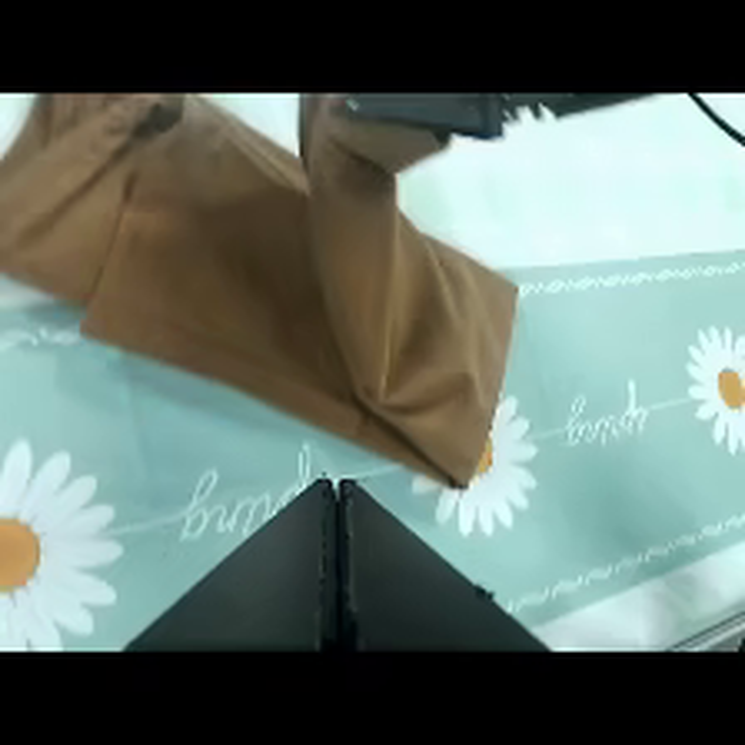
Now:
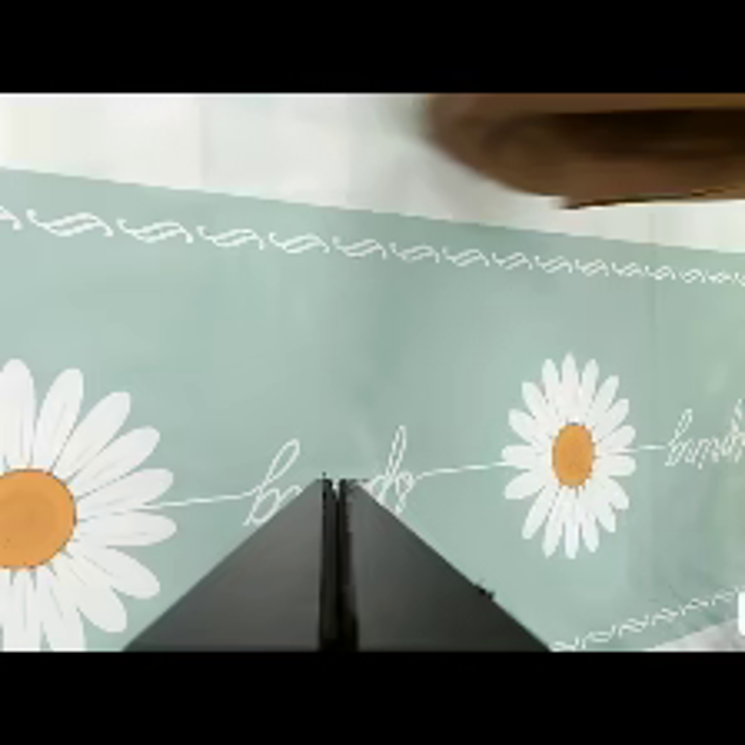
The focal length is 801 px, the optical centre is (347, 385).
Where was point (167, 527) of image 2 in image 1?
[116, 549]
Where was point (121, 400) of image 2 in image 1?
[62, 459]
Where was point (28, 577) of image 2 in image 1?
[8, 598]
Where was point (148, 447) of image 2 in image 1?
[89, 491]
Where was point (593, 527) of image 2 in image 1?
[505, 506]
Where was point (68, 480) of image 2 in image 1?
[30, 523]
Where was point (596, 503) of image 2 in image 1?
[505, 486]
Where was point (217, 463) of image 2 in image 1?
[149, 496]
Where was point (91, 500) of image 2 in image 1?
[50, 536]
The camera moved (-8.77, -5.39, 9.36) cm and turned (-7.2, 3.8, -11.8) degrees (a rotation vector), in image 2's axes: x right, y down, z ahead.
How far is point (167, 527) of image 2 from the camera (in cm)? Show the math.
In image 1: (116, 549)
Lens distortion: small
Corrected for the turn = (116, 549) rotated by (7.2, -3.8, 11.8) degrees = (42, 393)
Shift in y = 393 - 527 = -134 px
Pixels from centre = 393 - 385 = 8 px
Depth = (focal length · move down - pixels from centre · move ahead) / shift = (801 · (-5.39) - 8 · 9.36) / (-134) = (-4317.39 - 74.88) / (-134) = -4392.27 / (-134) = 32.8 cm
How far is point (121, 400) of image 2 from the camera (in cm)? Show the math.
In image 1: (62, 459)
Lens distortion: small
Corrected for the turn = (62, 459) rotated by (7.2, -3.8, 11.8) degrees = (2, 292)
Shift in x = 2 - 121 = -119 px
Pixels from centre = 2 - 347 = -345 px
Depth = (focal length · move right - pixels from centre · move ahead) / shift = (801 · (-8.77) - (-345) · 9.36) / (-119) = (-7024.77 - (-3229.2)) / (-119) = -3795.57 / (-119) = 31.9 cm
